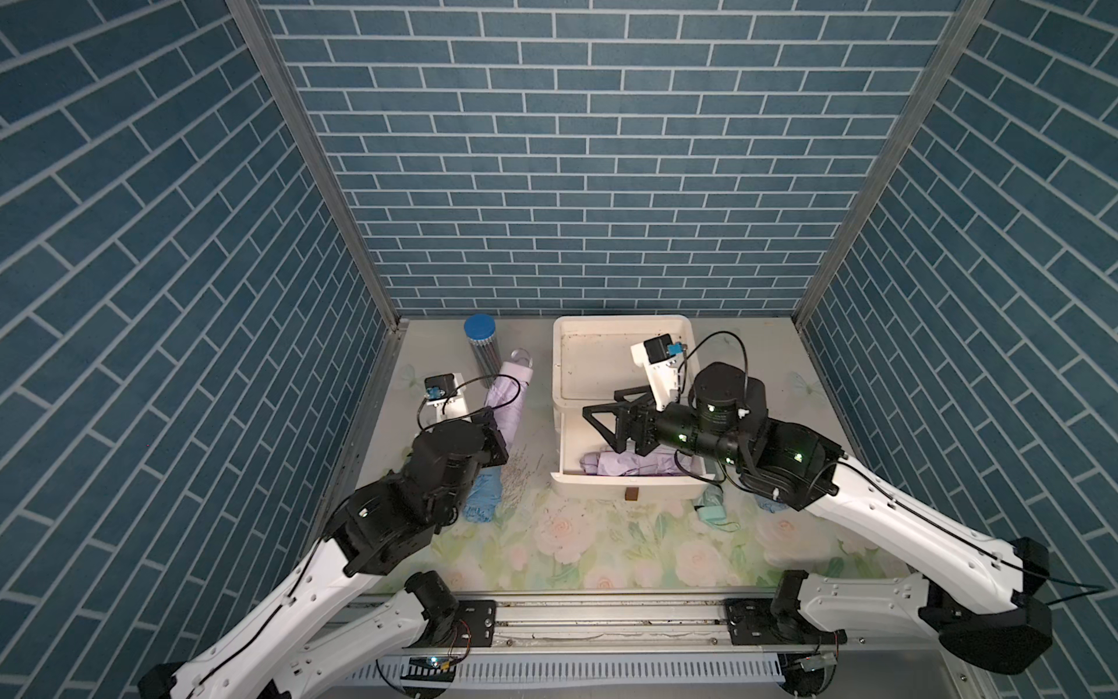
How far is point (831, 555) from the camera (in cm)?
83.6
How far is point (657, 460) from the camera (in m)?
0.729
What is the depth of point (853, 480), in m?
0.441
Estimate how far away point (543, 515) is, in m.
0.879
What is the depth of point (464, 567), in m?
0.818
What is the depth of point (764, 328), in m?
1.232
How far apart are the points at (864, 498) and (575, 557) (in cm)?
55.4
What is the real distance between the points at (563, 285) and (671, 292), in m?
0.304
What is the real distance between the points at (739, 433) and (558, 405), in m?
0.359
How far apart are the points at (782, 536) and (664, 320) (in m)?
0.493
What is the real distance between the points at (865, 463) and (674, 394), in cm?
73.9
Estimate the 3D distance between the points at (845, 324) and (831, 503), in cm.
79.1
